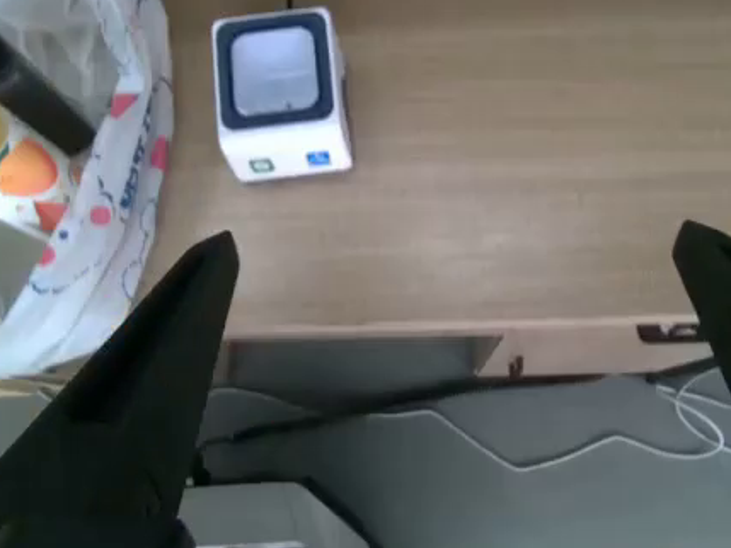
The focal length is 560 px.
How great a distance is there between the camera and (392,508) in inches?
40.51

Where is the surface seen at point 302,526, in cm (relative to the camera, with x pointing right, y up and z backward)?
(-8.7, -35.3, -78.2)

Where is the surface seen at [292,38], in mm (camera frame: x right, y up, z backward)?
(-54, 177, -422)

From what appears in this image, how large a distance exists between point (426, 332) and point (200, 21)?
1.155ft

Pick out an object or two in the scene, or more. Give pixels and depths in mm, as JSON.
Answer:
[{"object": "scanner", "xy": [280, 89], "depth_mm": 416}]

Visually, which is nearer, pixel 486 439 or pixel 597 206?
pixel 597 206

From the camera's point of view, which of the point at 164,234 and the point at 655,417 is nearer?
the point at 164,234

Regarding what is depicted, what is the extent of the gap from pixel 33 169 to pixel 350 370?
0.80m

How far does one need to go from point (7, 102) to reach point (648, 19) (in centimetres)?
51.0

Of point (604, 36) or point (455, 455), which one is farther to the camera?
point (455, 455)

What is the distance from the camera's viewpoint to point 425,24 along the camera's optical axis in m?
0.49

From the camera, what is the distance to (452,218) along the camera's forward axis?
1.412 feet

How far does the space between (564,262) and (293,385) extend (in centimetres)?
80.4

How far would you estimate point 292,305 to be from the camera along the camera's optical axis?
0.42 meters

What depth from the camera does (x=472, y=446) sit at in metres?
1.05

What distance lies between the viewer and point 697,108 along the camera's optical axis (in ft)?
1.42

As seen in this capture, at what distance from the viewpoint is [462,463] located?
104.0cm

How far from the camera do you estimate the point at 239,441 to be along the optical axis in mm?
1099
